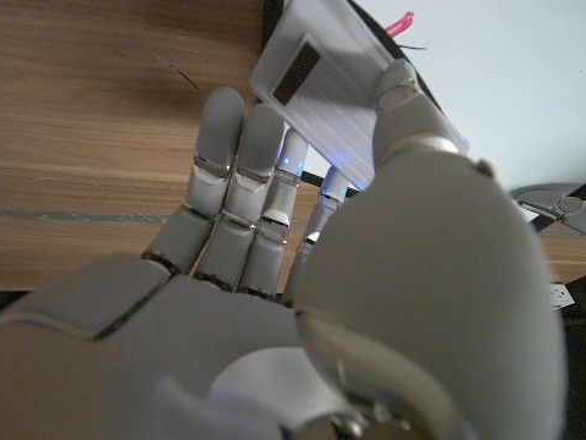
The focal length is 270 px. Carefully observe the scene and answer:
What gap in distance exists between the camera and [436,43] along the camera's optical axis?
0.676ft

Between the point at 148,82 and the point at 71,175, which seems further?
the point at 71,175

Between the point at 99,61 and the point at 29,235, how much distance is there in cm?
31.6

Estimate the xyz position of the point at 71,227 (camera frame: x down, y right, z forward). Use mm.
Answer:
(11, -321, 377)

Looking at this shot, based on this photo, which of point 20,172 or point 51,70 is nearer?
point 51,70

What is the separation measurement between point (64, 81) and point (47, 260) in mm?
350

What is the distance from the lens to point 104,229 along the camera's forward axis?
386 mm

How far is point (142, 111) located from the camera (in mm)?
255

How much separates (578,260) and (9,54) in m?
0.944

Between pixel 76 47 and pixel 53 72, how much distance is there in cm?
3.5

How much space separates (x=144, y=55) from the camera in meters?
0.219

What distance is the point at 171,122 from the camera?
267mm

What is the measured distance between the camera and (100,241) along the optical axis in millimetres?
408

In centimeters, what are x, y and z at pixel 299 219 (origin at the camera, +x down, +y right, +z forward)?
(0.0, 0.9, 40.5)

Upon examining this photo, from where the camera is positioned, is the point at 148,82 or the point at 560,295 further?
the point at 560,295

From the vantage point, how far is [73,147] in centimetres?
27.7

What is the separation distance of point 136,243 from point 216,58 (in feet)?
1.027

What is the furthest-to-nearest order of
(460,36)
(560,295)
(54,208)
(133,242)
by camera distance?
(560,295)
(133,242)
(54,208)
(460,36)

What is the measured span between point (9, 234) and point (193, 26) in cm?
41.0

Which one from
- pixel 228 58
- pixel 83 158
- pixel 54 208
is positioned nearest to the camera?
pixel 228 58

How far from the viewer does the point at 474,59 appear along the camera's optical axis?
0.213 m

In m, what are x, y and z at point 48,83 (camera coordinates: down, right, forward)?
(-0.108, -0.211, 0.228)

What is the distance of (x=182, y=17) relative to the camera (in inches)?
8.00
